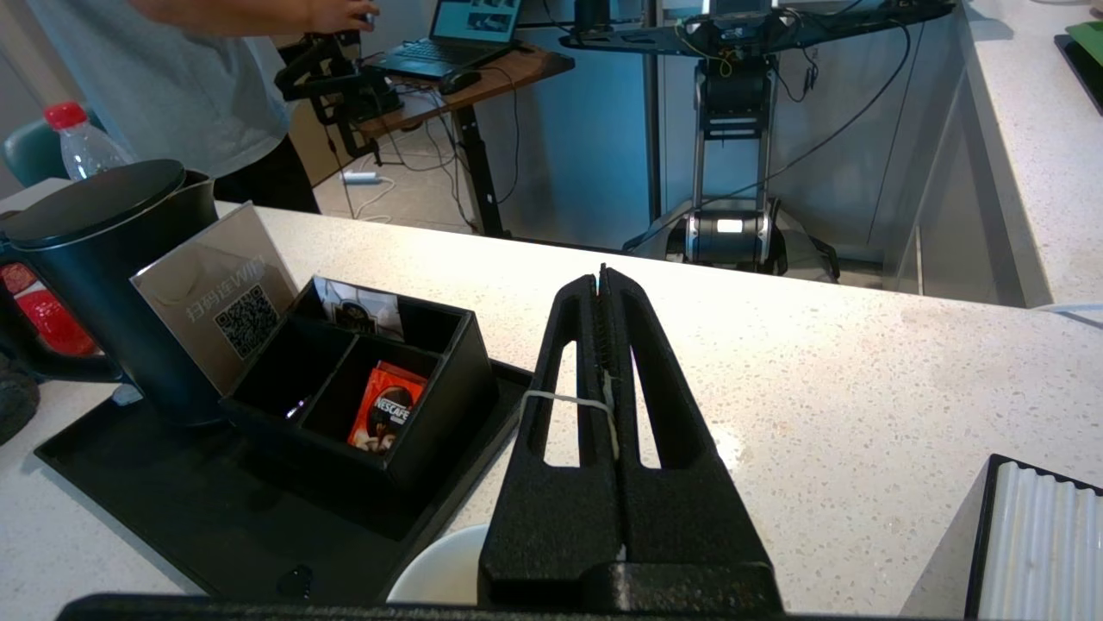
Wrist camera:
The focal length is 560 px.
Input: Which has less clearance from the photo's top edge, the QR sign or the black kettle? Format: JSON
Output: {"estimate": "the black kettle"}
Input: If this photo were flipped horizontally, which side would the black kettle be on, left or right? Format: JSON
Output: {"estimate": "right"}
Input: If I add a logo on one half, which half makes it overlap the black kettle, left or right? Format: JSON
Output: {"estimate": "left"}
